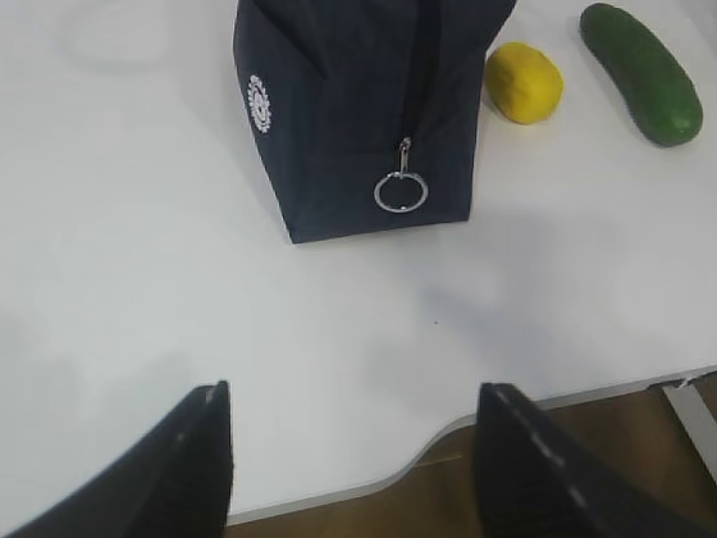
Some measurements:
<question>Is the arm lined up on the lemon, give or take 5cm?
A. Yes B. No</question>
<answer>B. No</answer>
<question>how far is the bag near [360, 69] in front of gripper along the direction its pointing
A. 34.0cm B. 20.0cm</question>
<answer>B. 20.0cm</answer>
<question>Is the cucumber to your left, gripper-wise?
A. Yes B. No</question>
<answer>B. No</answer>
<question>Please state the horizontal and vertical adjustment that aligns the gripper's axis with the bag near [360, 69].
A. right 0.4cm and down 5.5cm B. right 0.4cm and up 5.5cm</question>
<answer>B. right 0.4cm and up 5.5cm</answer>
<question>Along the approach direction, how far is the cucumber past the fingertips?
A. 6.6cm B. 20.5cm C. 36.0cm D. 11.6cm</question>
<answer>C. 36.0cm</answer>
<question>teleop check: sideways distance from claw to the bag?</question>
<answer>Right 0.4cm.</answer>
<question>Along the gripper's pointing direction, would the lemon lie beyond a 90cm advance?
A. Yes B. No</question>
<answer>B. No</answer>
